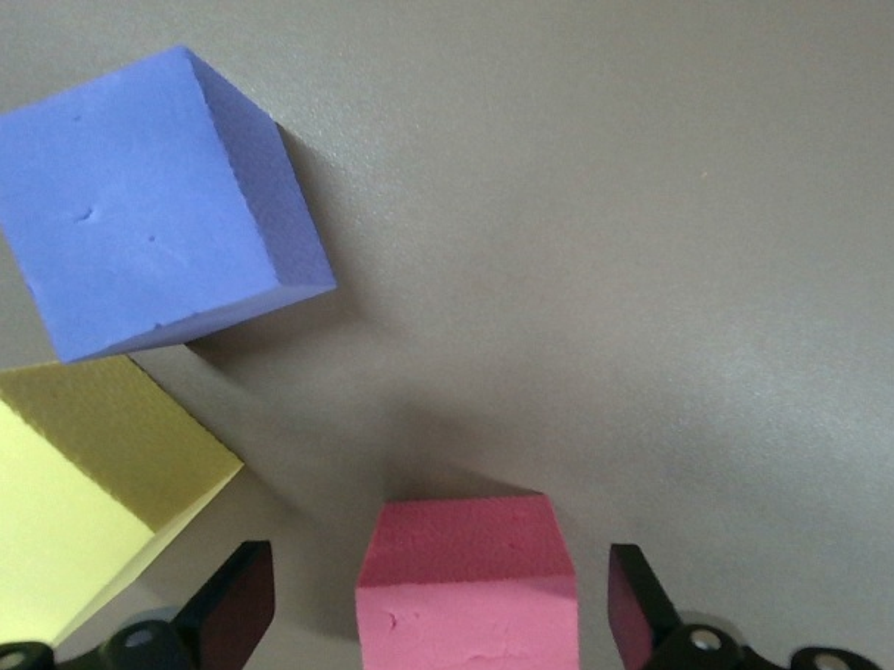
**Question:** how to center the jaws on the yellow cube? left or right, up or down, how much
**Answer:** Left by 0.088 m, up by 0.032 m.

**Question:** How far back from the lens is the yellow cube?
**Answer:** 0.144 m.

